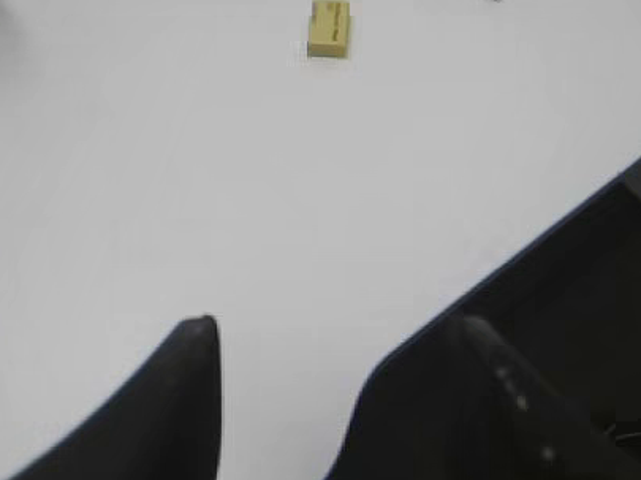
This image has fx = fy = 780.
### Checking: how far is the point at (629,349) from my camera right now? Reply in plain English.
41.1 in or so.

### What's the depth of the point at (372,276) in this frame? Reply in plain English.
The point at (372,276) sits about 14.3 in away.

### Range to the point at (540,422)? Reply in plain English.
3.5 in, roughly.

